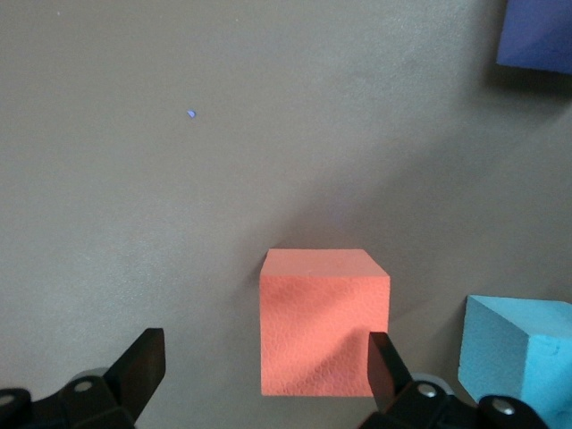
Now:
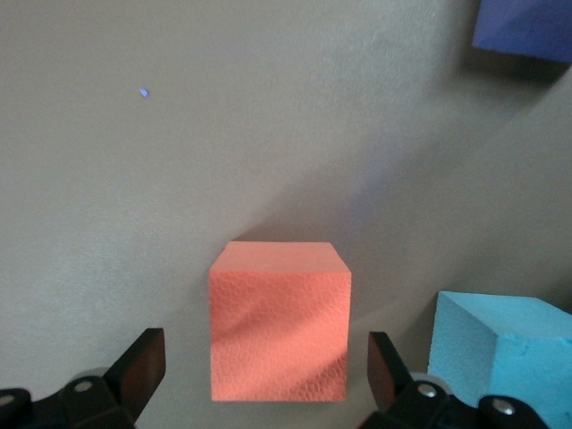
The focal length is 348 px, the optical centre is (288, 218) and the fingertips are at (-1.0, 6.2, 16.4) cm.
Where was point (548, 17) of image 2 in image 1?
[569, 38]
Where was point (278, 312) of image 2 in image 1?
[322, 313]
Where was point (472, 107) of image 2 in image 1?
[497, 120]
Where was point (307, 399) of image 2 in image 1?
[349, 395]
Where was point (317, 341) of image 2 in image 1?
[358, 341]
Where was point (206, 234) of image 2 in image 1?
[247, 242]
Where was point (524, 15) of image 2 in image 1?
[546, 37]
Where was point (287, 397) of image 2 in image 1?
[331, 392]
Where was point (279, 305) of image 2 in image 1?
[323, 306]
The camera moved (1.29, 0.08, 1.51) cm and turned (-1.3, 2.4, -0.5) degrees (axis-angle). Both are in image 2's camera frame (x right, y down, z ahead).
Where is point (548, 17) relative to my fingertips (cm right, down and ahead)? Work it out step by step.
Match in image 1: (569, 38)
Lens distortion: small
With the camera's turn undone = (569, 38) rotated by (1.3, -2.4, 0.5) degrees = (550, 36)
Shift in y = 36 - 17 = 19 px
Pixels from centre = 36 - 218 = -182 px
Depth = (focal length * move down - pixels from centre * move ahead) / shift = (348 * 0.08 - (-182) * 1.51) / 19 = (27.84 - (-274.82)) / 19 = 302.66 / 19 = 15.9 cm
Right of the camera: about 12.0 cm
Down from the camera: about -9.3 cm
From the fingertips = (right, down, depth) - fingertips = (12.0, -9.3, 15.9) - (-1.0, 6.2, 16.4) = (13.0, -15.5, -0.5) cm
Between the fingers? no
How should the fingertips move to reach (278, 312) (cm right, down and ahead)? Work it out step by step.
Match in image 1: (322, 313)
Lens distortion: small
With the camera's turn undone = (322, 313) rotated by (1.3, -2.4, 0.5) degrees = (306, 305)
Shift in x = 306 - 278 = 28 px
Pixels from centre = 306 - 288 = 18 px
Depth = (focal length * move right - pixels from centre * move ahead) / shift = (348 * 1.29 - 18 * 1.51) / 28 = (448.92 - 27.18) / 28 = 421.74 / 28 = 15.1 cm
Right of the camera = (x - centre x) * depth / focal length = (278 - 288) * 15.1 / 348 = -0.4 cm
Down from the camera = (y - centre y) * depth / focal length = (312 - 218) * 15.1 / 348 = 4.1 cm
From the fingertips = (right, down, depth) - fingertips = (-0.4, 4.1, 15.1) - (-1.0, 6.2, 16.4) = (0.6, -2.1, -1.3) cm
Between the fingers? no
